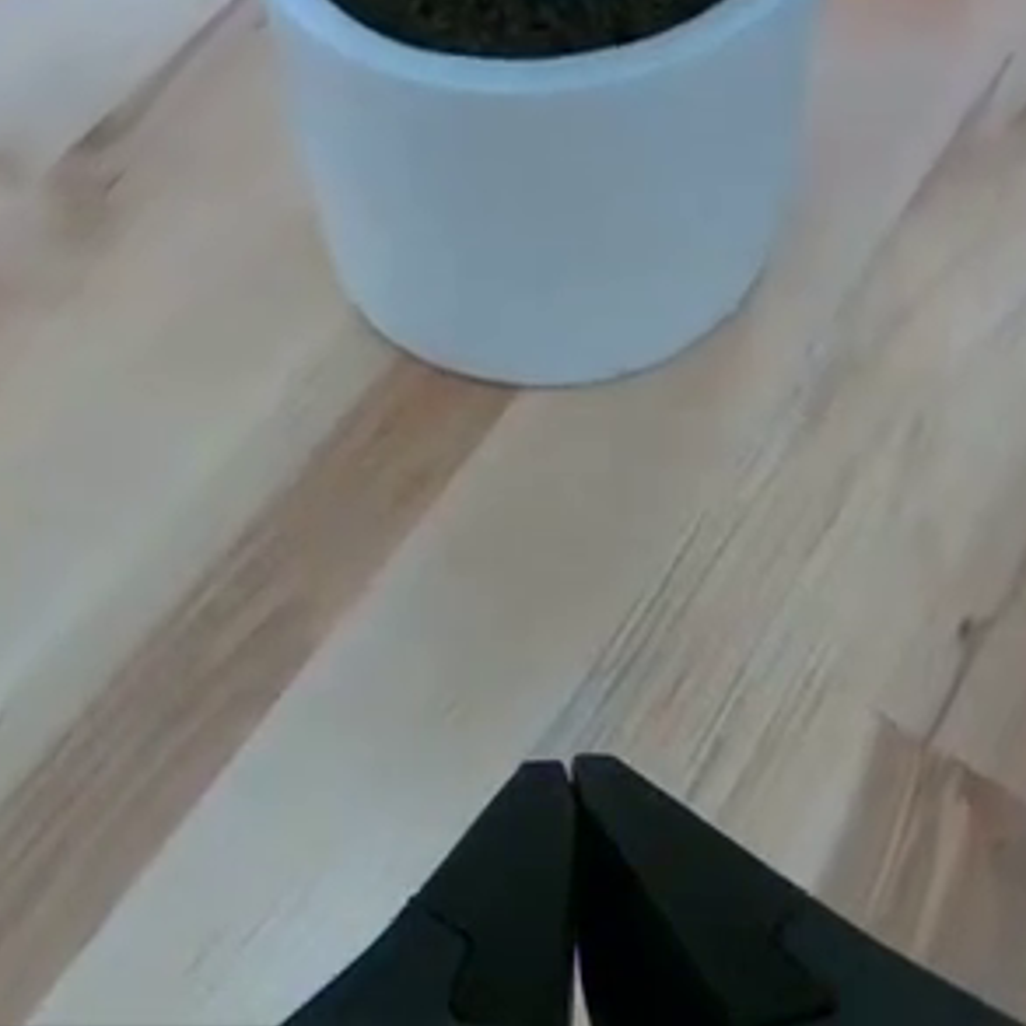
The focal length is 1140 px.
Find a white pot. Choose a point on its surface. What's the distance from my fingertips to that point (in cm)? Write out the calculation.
Where the fingertips would meet: pixel (564, 810), depth ≈ 11.0 cm
White pot: pixel (555, 194), depth ≈ 18.3 cm
Forward = object depth - fingertip depth = 18.3 - 11.0 = 7.3 cm
Right of the fingertips ≈ 0.5 cm
Down from the fingertips ≈ -8.7 cm
Total distance = √(forward² + right² + down²) = √(7.3² + 0.5² + (-8.7)²) = 11.4 cm
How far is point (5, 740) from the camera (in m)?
0.205
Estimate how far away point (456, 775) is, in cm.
19.5
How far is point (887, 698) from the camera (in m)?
0.195
